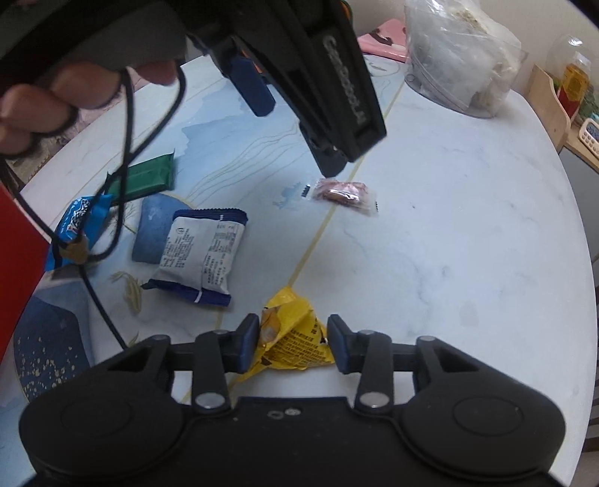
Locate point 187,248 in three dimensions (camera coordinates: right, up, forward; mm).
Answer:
(-76, 5, 188)

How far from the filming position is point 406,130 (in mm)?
293

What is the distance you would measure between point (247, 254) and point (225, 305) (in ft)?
0.153

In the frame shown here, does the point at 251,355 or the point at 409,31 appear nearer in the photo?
the point at 251,355

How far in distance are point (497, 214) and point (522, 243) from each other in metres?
0.039

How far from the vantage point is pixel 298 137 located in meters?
0.283

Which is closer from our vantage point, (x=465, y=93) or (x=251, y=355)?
(x=251, y=355)

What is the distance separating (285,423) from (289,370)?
0.370ft

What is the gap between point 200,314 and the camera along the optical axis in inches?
7.04

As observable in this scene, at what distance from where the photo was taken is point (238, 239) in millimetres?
203

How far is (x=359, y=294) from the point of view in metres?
0.184

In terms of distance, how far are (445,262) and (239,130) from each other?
25.6 cm

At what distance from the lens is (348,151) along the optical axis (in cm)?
9.1

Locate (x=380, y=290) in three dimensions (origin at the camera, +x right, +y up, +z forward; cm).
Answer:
(5.9, -2.4, 18.4)

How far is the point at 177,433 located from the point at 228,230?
0.167 meters

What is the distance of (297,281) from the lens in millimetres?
191

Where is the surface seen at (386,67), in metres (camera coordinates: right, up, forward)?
(0.178, 0.362, 0.426)

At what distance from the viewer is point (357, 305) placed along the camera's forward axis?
0.179m

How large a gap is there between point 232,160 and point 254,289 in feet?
0.480

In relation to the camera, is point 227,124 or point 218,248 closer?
point 218,248

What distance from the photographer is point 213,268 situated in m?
0.178

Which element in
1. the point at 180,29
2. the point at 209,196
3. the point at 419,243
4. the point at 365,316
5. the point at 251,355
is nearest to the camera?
the point at 180,29

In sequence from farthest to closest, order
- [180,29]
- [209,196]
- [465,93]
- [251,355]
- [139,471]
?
[465,93], [209,196], [251,355], [180,29], [139,471]
